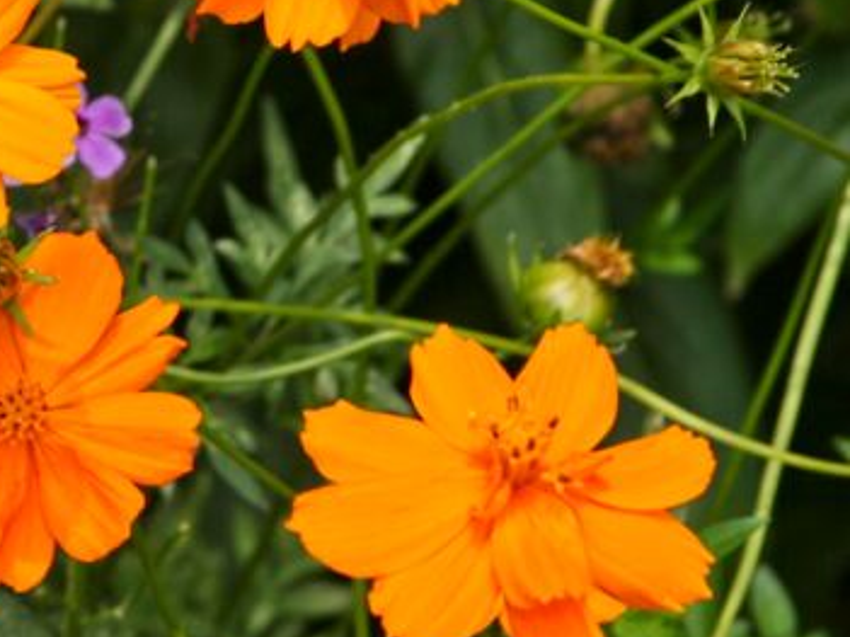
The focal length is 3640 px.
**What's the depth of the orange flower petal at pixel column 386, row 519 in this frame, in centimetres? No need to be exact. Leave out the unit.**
43

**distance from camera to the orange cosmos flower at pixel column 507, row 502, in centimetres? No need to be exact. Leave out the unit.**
43

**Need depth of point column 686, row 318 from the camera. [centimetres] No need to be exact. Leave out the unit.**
63

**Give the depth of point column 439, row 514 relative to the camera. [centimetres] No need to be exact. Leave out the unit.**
43

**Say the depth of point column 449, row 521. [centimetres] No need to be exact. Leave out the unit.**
43

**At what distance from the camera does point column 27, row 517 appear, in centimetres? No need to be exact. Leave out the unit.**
46

